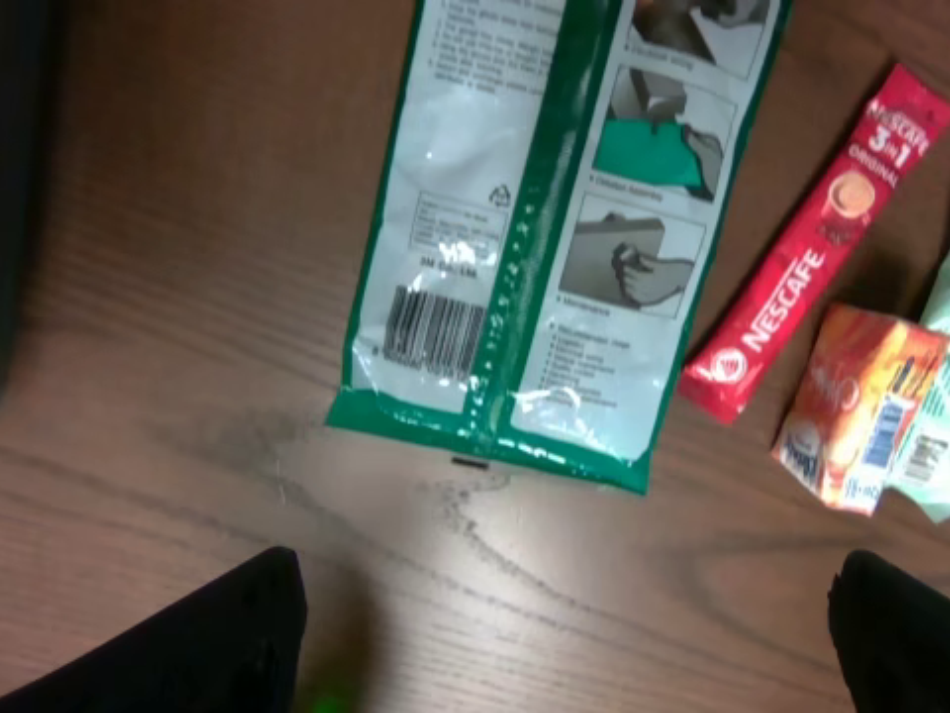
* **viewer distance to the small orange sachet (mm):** 235
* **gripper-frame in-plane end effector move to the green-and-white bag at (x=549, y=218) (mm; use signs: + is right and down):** -5, -11
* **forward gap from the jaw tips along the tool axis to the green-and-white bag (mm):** 173
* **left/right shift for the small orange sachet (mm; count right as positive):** 108
